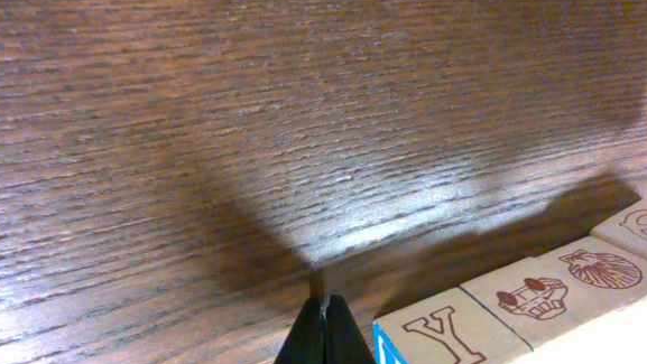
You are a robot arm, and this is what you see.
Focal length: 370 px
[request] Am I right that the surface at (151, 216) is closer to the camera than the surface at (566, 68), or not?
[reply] yes
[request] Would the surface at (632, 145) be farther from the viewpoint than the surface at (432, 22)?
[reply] yes
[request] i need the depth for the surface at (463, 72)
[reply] 92 millimetres
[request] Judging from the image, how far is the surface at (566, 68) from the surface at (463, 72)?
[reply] 37 millimetres
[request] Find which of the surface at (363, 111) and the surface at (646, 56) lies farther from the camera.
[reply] the surface at (646, 56)
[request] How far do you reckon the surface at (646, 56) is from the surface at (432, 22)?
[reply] 83 millimetres
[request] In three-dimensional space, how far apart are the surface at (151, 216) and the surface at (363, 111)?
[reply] 52 millimetres
